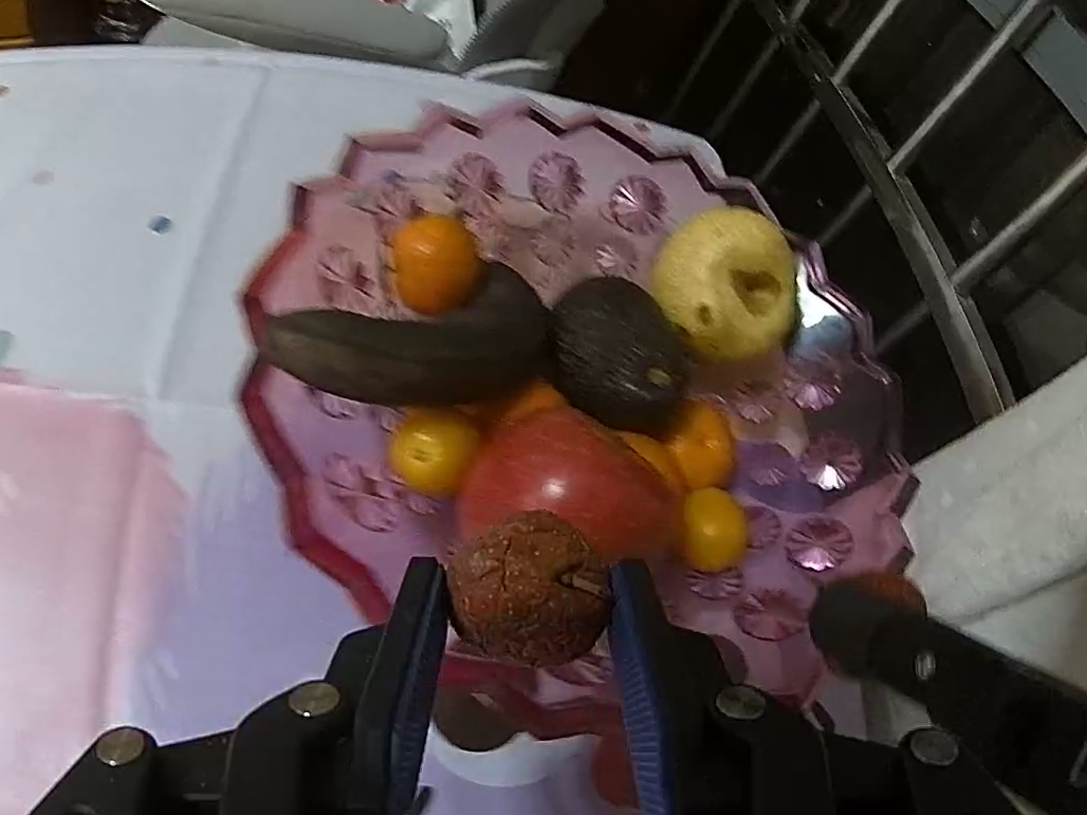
### how wide would u say the brown wrinkled round fruit at (530, 588) is
Measure in millimeters. A rough figure will do. Reply in plain English.
The breadth of the brown wrinkled round fruit at (530, 588) is about 27 millimeters.

